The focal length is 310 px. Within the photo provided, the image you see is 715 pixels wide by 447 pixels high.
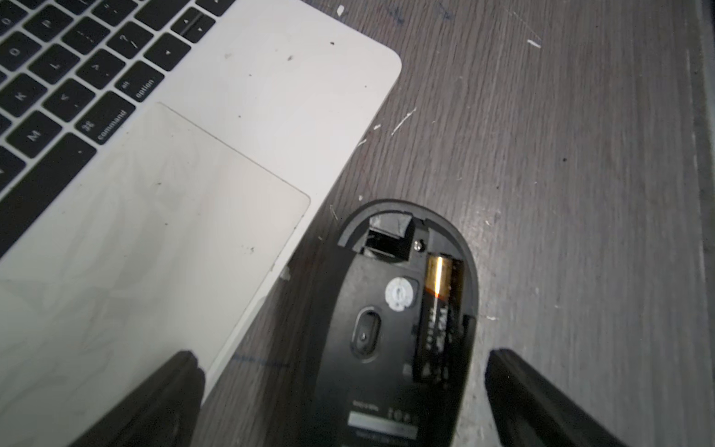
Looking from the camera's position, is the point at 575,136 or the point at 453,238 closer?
the point at 453,238

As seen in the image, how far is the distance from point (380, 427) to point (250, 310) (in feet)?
0.195

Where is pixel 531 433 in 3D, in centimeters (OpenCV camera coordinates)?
(4.5, 5.1, 8.8)

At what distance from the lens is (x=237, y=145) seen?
5.32 inches

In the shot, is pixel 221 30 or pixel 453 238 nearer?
pixel 453 238

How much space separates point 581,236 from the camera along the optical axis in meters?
0.156

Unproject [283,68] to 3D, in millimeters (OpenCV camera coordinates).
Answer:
(-37, -73, 147)

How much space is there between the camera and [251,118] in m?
0.139

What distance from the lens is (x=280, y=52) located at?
0.488ft

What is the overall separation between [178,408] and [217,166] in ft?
0.280

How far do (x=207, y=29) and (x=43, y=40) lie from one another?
0.077 metres

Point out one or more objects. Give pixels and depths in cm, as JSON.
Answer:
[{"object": "computer mouse", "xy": [390, 334], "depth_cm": 10.3}]

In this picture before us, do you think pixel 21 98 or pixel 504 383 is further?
pixel 21 98

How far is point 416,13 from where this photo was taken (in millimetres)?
174

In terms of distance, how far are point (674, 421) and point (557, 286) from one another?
6.4cm

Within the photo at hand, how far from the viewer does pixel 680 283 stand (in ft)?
0.519

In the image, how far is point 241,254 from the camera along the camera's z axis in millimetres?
125

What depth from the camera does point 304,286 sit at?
130 mm
